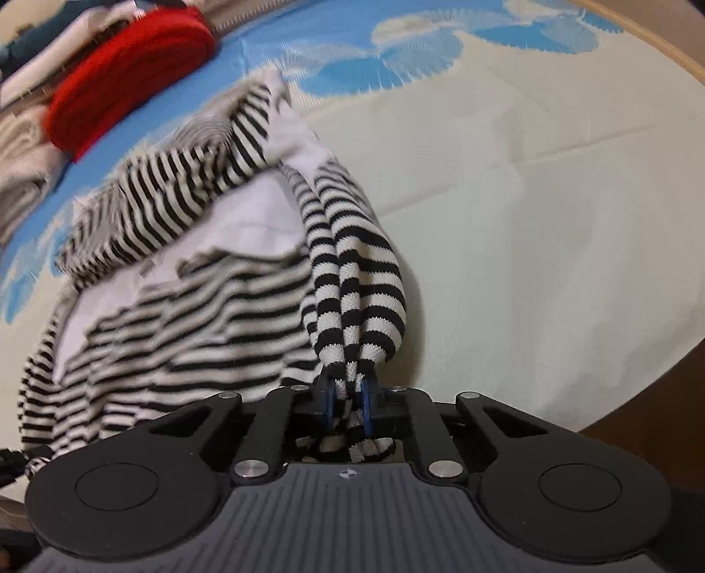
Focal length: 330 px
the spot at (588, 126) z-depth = 24.9 cm
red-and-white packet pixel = Not found
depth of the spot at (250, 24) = 75.5 cm
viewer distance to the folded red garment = 59.7 cm
